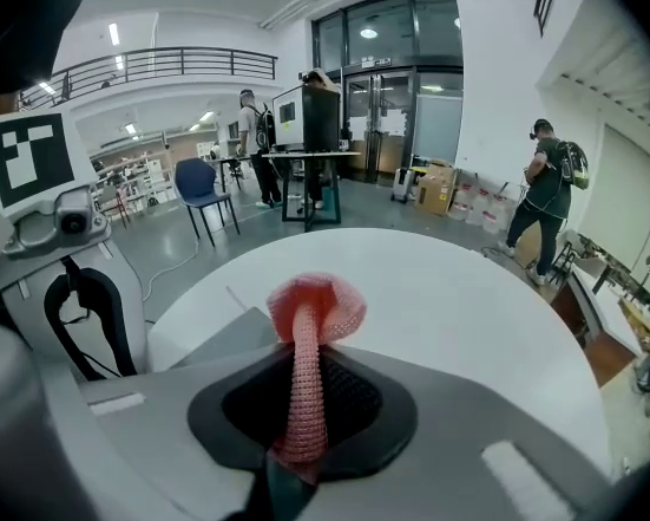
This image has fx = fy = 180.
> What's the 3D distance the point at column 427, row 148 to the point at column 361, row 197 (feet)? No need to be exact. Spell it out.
six feet
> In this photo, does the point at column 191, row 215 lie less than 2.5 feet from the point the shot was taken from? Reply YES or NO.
NO
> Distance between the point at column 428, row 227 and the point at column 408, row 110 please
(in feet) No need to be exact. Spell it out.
nine feet
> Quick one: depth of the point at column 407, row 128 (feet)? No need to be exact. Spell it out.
ten feet
